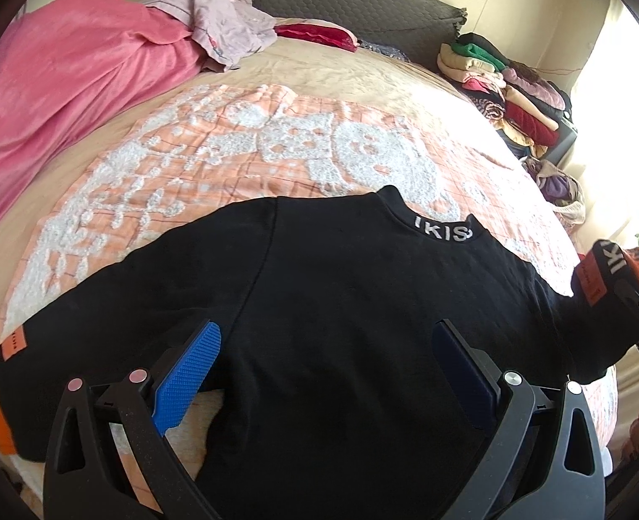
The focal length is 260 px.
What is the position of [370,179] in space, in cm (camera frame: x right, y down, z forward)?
(6.7, -10.4, 32.2)

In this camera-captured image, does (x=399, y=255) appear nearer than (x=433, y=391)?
No

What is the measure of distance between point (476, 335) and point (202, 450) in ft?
0.813

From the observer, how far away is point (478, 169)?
1.533 ft

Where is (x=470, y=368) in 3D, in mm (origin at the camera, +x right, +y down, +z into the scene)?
(53, 38, 74)

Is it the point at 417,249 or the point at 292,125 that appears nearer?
the point at 417,249

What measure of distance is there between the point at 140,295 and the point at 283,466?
15.5 cm

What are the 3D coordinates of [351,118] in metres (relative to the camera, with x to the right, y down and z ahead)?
(0.057, -0.256, 0.420)

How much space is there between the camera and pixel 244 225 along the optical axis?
0.211 meters

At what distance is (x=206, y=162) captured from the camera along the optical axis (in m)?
0.277

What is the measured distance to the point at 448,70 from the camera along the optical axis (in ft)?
3.996

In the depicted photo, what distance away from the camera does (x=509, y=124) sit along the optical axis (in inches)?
44.75

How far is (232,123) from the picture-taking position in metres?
0.334

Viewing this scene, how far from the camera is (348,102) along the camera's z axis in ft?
1.566

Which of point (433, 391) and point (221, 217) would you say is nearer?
point (433, 391)

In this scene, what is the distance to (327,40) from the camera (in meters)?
0.964

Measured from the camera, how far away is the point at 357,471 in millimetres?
127

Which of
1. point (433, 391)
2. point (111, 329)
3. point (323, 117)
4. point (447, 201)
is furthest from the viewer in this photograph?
point (323, 117)

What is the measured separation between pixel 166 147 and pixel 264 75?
0.390 m

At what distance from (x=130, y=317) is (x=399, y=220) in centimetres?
26.2

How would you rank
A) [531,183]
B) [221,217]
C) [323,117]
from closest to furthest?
[221,217], [323,117], [531,183]

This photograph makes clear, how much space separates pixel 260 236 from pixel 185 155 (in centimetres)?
17.9
